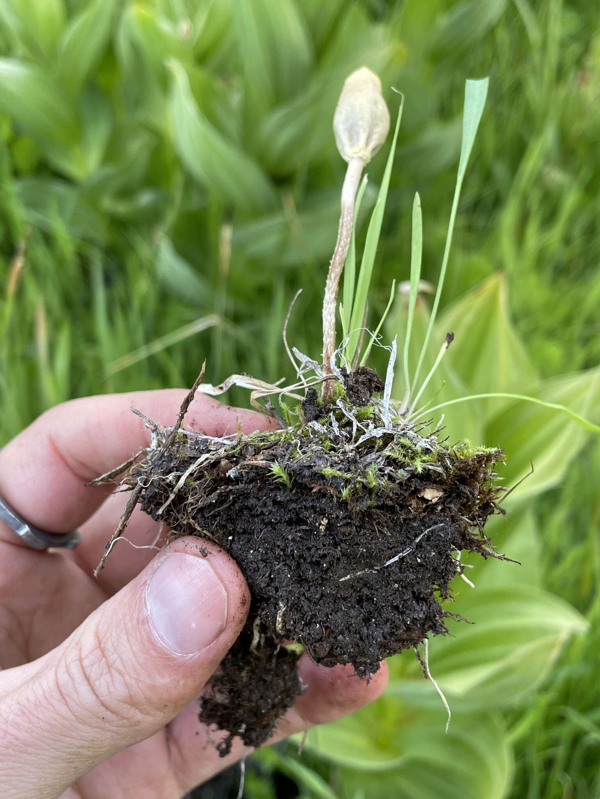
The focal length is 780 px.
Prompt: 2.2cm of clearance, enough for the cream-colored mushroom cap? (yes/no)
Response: Yes

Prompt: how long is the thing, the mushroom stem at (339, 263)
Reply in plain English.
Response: Tip to tip, the mushroom stem at (339, 263) measures about 4.7cm.

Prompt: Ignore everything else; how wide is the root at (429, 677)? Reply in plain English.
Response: Side to side, the width of the root at (429, 677) is about 0.1cm.

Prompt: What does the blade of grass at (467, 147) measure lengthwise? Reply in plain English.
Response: Tip to tip, the blade of grass at (467, 147) measures about 5.8cm.

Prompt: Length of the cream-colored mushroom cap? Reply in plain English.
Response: At its longest, the cream-colored mushroom cap measures roughly 1.8cm.

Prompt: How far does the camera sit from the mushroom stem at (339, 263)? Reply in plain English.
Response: Judging by eye, the mushroom stem at (339, 263) is 15.2cm from the camera.

